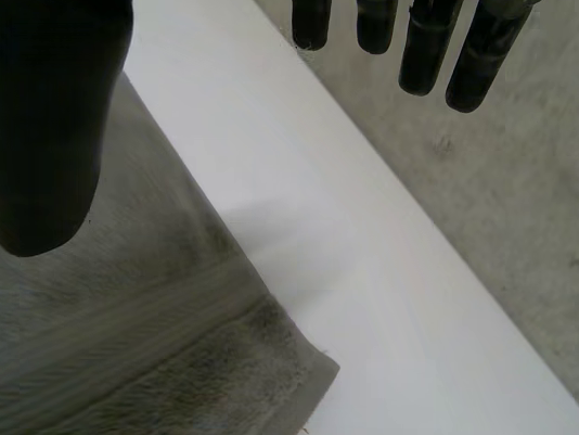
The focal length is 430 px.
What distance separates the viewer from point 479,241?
556 millimetres

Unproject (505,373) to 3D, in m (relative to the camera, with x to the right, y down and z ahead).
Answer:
(0.244, 0.176, 0.483)

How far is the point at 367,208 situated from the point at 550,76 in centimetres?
25.7

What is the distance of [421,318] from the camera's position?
1.485 ft

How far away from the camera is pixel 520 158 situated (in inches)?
20.03

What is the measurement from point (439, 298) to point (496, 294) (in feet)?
0.390

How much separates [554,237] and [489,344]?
0.495 ft

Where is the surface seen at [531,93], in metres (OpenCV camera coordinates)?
(0.283, -0.145, 0.488)

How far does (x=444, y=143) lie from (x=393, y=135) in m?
0.071

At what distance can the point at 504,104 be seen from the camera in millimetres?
506

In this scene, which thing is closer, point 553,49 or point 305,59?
point 553,49

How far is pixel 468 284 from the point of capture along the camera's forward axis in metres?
0.545

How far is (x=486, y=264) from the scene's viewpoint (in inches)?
21.95

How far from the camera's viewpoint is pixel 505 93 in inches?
19.80

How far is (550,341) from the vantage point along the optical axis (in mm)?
534

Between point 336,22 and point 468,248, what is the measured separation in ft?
1.205

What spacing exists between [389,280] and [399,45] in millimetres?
316

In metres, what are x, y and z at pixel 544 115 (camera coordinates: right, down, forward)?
(0.297, -0.119, 0.486)

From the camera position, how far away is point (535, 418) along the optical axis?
0.468 m

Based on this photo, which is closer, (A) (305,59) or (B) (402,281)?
(B) (402,281)
